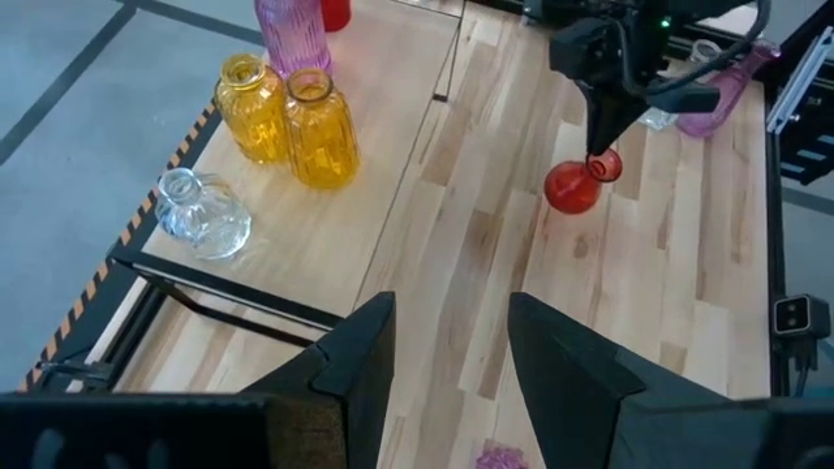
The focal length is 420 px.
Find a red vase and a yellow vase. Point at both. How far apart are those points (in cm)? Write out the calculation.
Red vase: pixel (575, 180), depth: about 50.0 cm
Yellow vase: pixel (326, 155), depth: about 37.1 cm
Gap across the image: about 26.7 cm
Depth gap = 50.0 - 37.1 = 12.9 cm
Straight-line distance = sqrt(gap across the image^2 + depth gap^2) = sqrt(26.7^2 + 12.9^2) = 29.7 cm
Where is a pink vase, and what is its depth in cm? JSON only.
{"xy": [696, 124], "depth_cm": 64.0}
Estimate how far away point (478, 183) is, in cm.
59.7
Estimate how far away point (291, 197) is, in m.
0.404
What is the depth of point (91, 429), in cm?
3.5
